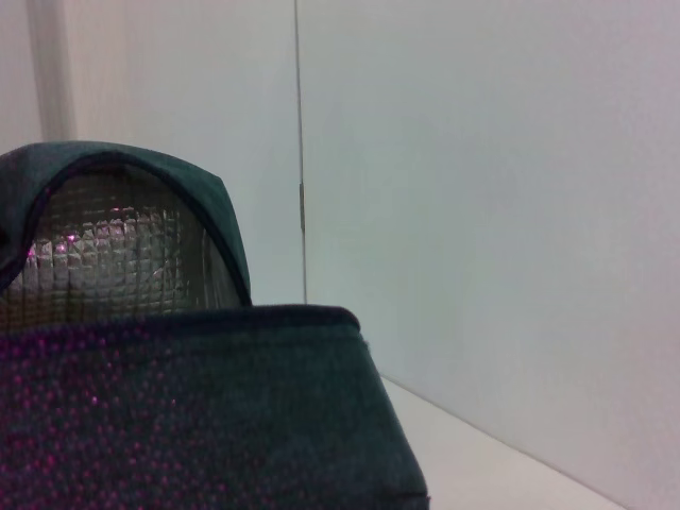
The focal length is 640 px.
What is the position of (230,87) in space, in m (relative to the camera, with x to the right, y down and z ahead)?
(-0.116, -0.168, 0.640)

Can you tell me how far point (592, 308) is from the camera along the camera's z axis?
1.177 ft

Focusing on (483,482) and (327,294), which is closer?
(483,482)

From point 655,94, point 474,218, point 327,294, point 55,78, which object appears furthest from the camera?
point 55,78

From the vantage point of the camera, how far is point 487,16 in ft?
1.222

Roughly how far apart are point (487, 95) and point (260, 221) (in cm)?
31.3

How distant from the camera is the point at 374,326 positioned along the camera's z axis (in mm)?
526

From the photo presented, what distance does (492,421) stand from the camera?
44.6cm

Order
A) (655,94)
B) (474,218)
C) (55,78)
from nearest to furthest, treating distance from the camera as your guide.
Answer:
(655,94) < (474,218) < (55,78)

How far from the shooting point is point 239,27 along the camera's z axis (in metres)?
0.602

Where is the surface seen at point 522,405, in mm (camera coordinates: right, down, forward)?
(113, 96, 420)

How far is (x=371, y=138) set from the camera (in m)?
0.475

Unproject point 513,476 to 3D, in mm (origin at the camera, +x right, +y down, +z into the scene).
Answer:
(106, 140, 412)

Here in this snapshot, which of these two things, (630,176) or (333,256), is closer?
(630,176)

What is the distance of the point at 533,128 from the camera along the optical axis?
0.363 metres

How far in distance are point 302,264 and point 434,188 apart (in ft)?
0.641

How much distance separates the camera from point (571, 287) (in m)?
0.366

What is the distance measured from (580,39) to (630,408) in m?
0.199

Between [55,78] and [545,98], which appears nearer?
[545,98]

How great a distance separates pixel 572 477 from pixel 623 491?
0.112ft

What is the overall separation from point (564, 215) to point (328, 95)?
0.741ft

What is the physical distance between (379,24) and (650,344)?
26.8cm

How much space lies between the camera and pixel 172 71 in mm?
748
